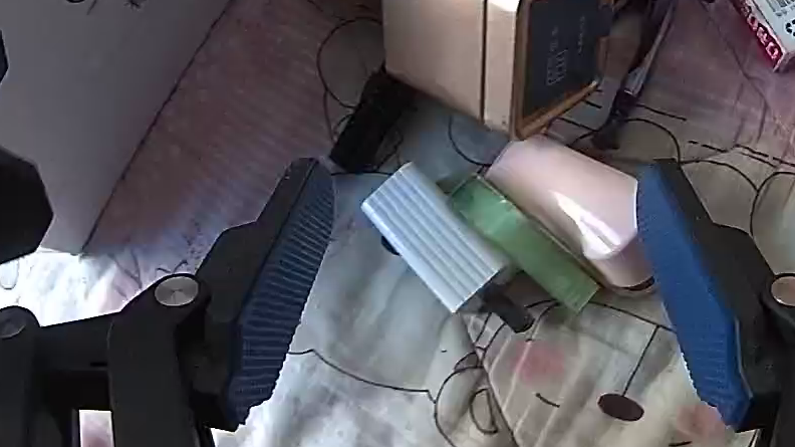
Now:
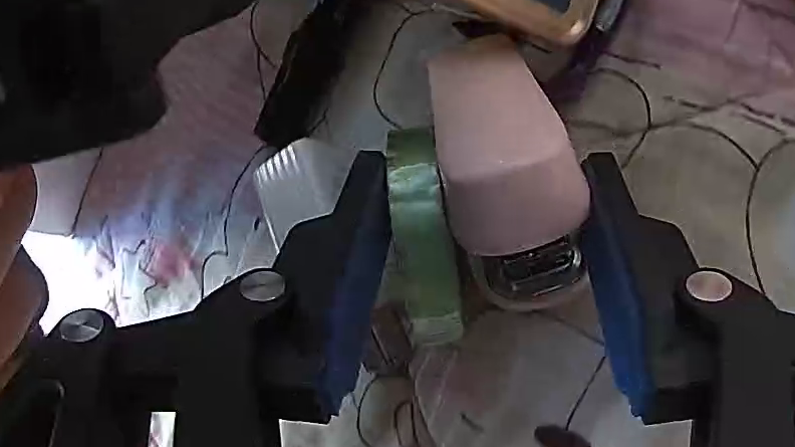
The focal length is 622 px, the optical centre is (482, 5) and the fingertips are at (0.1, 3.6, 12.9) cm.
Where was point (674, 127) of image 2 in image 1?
[698, 162]
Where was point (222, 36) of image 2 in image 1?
[289, 73]
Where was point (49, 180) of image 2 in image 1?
[66, 194]
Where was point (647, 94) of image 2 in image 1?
[677, 139]
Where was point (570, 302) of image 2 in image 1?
[634, 299]
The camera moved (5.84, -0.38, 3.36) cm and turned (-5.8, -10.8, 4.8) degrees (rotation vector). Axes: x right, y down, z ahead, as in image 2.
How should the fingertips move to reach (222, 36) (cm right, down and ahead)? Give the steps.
Match in image 1: (289, 73)
Lens distortion: significant, but it mostly cancels in the depth
With the camera's turn undone = (289, 73) rotated by (5.8, 10.8, -4.8) degrees = (416, 19)
Parallax in x = 416 - 222 = 194 px
Pixels from centre = 416 - 482 = -66 px
Depth = (focal length * move right - pixels from centre * move ahead) / parallax = (622 * 5.84 - (-66) * 3.36) / 194 = (3632.48 - (-221.76)) / 194 = 3854.24 / 194 = 19.9 cm
Right of the camera ~ -8.9 cm
Down from the camera ~ 1.1 cm
From the fingertips = (right, down, depth) - fingertips = (-8.9, 1.1, 19.9) - (0.1, 3.6, 12.9) = (-9.0, -2.5, 7.0) cm
Is that point where the fingertips would close? no
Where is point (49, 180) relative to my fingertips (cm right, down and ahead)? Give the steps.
Match in image 1: (66, 194)
Lens distortion: too large to triangulate
Depth ~ 20.4 cm
Right of the camera ~ -18.0 cm
Down from the camera ~ 7.2 cm
From the fingertips = (right, down, depth) - fingertips = (-18.0, 7.2, 20.4) - (0.1, 3.6, 12.9) = (-18.1, 3.6, 7.5) cm
Is that point where the fingertips would close? no
